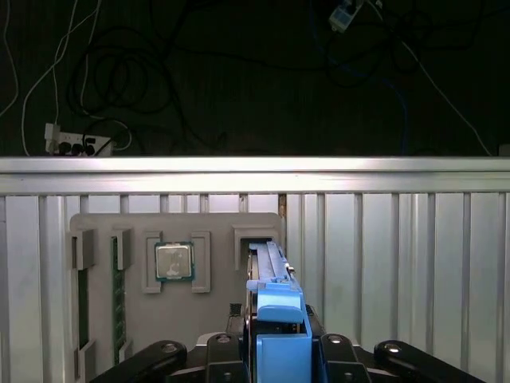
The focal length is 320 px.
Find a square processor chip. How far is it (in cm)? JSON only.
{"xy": [174, 262], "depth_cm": 29.8}
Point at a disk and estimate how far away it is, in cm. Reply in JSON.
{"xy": [275, 315], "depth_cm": 12.5}
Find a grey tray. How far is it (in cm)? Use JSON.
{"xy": [213, 320], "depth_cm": 31.2}
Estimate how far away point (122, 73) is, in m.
1.124
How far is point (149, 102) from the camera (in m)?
1.130
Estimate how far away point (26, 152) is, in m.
1.115
